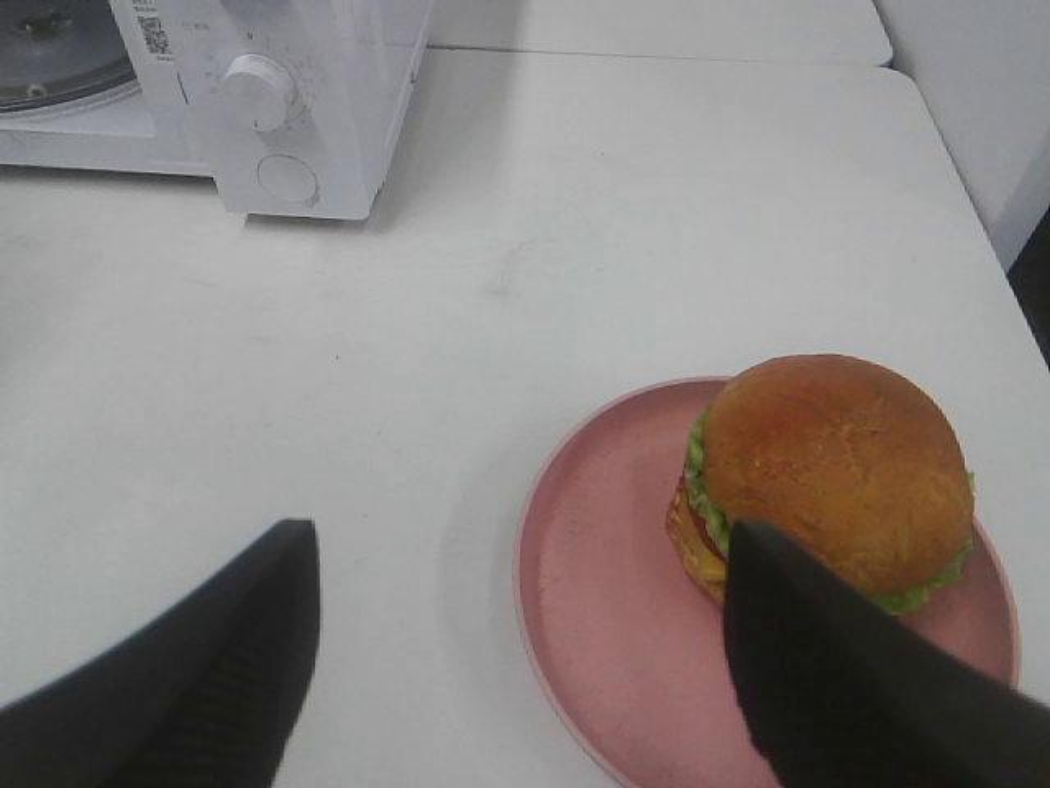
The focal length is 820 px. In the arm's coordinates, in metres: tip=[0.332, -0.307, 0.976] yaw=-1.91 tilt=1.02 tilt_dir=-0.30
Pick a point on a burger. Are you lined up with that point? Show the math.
Burger: pixel (829, 470)
Going straight down, the gripper lands: below the image
Offset right in the image: about 0.101 m
Offset up in the image: about 0.095 m
Image right, in the arm's axes = (cos(yaw), sin(yaw)) = (cos(-1.91), sin(-1.91)) = (-0.333, -0.943)
Image up, in the arm's axes = (-sin(yaw), cos(yaw)) = (0.943, -0.333)
Move = offset right * image right + offset up * image up = 0.101 * (-0.333, -0.943) + 0.095 * (0.943, -0.333) = (0.056, -0.127) m
Target = tip + move = (0.332, -0.307) + (0.056, -0.127) = (0.388, -0.434) m
Distance to move = sqrt(0.056^2 + (-0.127)^2) = 0.139 m
Lined up (within 0.02 m)? 0.139 >= 0.02, so no
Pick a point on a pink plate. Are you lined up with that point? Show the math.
Pink plate: pixel (601, 608)
Going straight down, the gripper lands: below the image
Offset right in the image: about 0.024 m
Offset up in the image: about 0.082 m
Image right, in the arm's axes = (cos(yaw), sin(yaw)) = (cos(-1.91), sin(-1.91)) = (-0.333, -0.943)
Image up, in the arm's axes = (-sin(yaw), cos(yaw)) = (0.943, -0.333)
Move = offset right * image right + offset up * image up = 0.024 * (-0.333, -0.943) + 0.082 * (0.943, -0.333) = (0.069, -0.050) m
Target = tip + move = (0.332, -0.307) + (0.069, -0.050) = (0.401, -0.357) m
Distance to move = sqrt(0.069^2 + (-0.050)^2) = 0.085 m
Lined up (within 0.02 m)? 0.085 >= 0.02, so no
